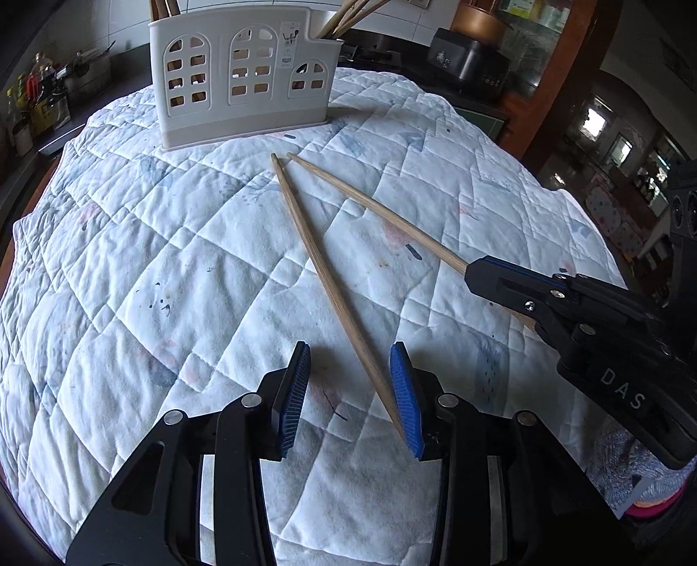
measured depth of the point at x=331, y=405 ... 4.6 inches
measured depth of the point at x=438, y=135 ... 13.0 inches
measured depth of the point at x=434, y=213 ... 8.5 inches
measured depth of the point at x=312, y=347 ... 5.2 inches
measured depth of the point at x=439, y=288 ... 6.7 inches
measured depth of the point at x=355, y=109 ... 12.8 inches
